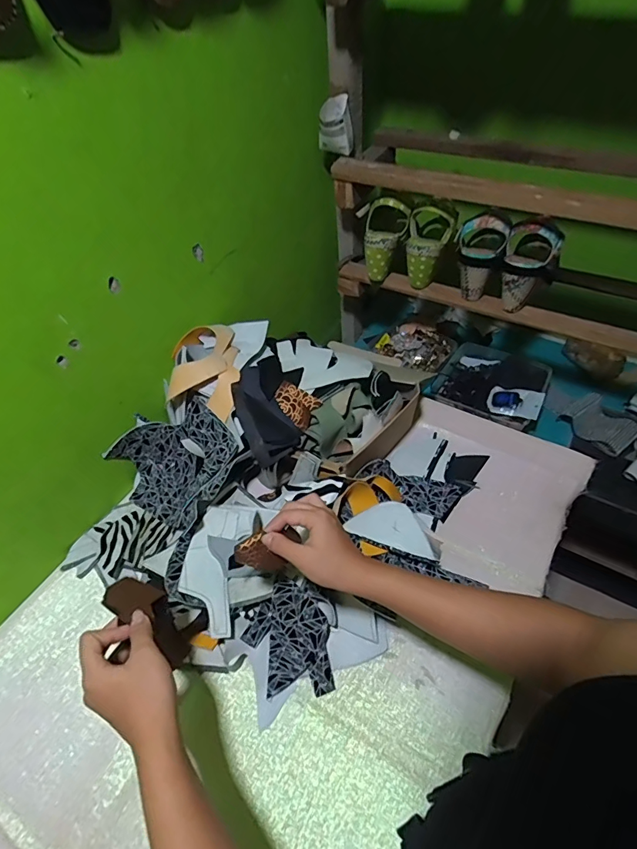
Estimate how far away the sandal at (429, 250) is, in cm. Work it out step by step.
Edge pixels: (436, 202), (421, 290)
Physical span ≈ 16.0 cm
Apparent span = √((436 - 421)² + (290 - 202)²) = 89 px
Focal length ≈ 450 px
Depth = focal length · physical span / apparent span = 450 · 16.0 / 89 = 80.9 cm
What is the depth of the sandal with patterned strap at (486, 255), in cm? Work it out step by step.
Edge pixels: (503, 215), (462, 295)
Physical span ≈ 15.5 cm
Apparent span = √((503 - 462)² + (295 - 215)²) = 90 px
Depth = focal length · physical span / apparent span = 450 · 15.5 / 90 = 77.5 cm
